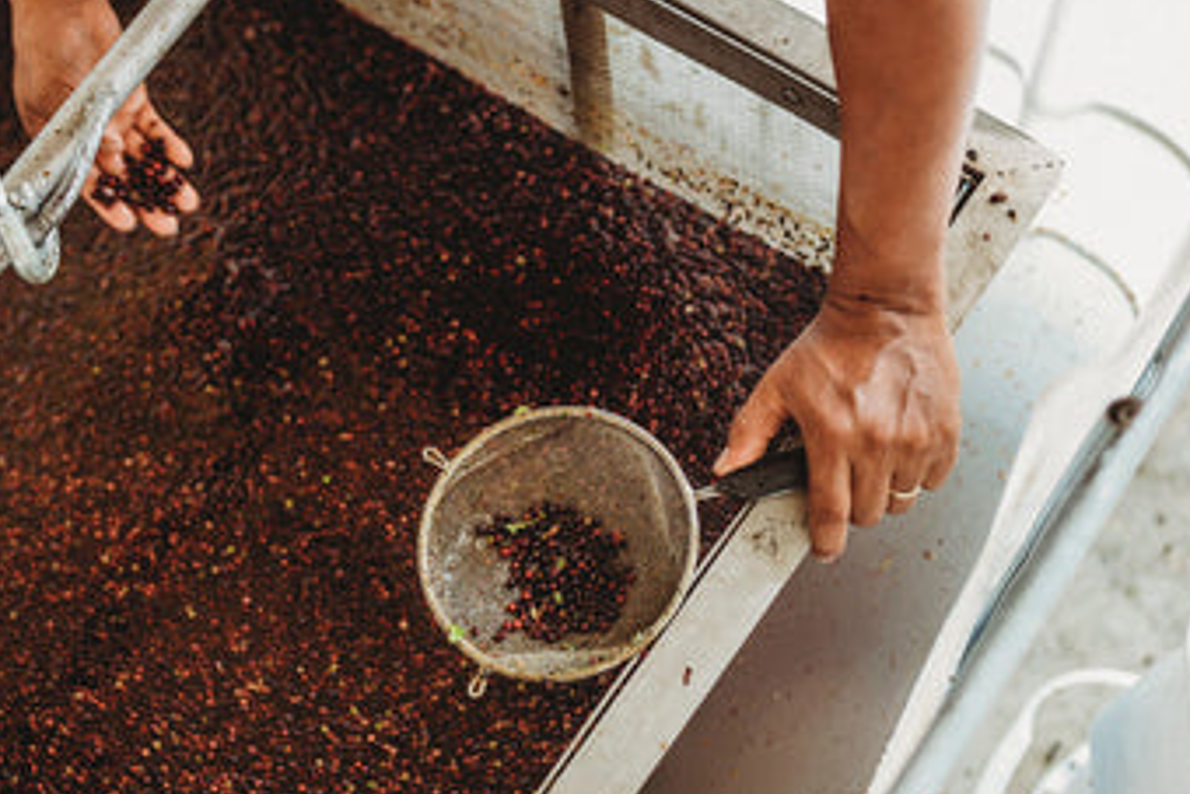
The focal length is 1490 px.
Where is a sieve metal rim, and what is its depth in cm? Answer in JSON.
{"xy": [467, 459], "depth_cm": 76.0}
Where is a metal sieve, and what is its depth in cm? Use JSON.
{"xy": [593, 491], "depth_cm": 78.9}
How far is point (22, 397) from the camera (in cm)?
86.6
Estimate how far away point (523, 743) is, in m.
0.790
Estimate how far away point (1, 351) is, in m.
0.875
